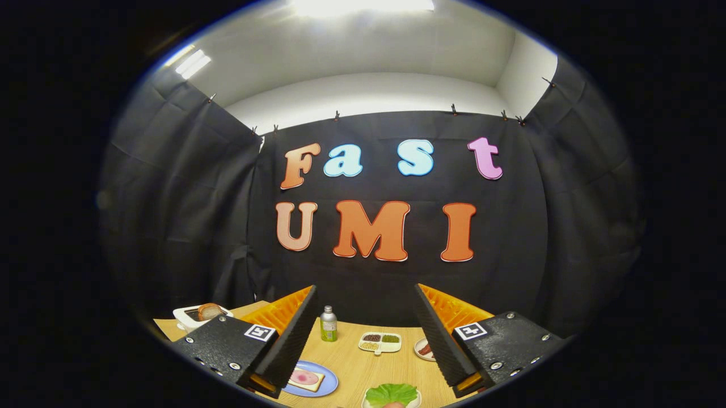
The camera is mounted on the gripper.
In this picture, how far from the camera is the divided dish at (x=379, y=342)?
A: 54.0cm B: 21.3cm C: 33.9cm D: 86.1cm
Answer: A
what's the real distance pixel (x=253, y=186) to the divided dish at (x=379, y=342)
A: 138.7cm B: 76.0cm C: 41.7cm D: 22.9cm
Answer: A
distance camera pixel (x=237, y=250)
A: 58.6cm B: 102.7cm
Answer: B
Where along the depth axis is pixel (x=431, y=250), counting from the camera?
A: 40.1cm B: 81.5cm C: 165.3cm D: 19.8cm
Answer: B
Order the small bottle at (x=329, y=324) and pixel (x=253, y=186) by distance to the camera: which is closest?
A: pixel (x=253, y=186) B: the small bottle at (x=329, y=324)
Answer: B
Tell me how far into the scene pixel (x=340, y=152) sits, measured from the camera.
A: 107.5cm B: 218.1cm C: 897.9cm D: 442.5cm
Answer: A
How far away from the viewer does pixel (x=359, y=212) sit?
A: 94.0cm B: 185.2cm C: 47.7cm
Answer: A
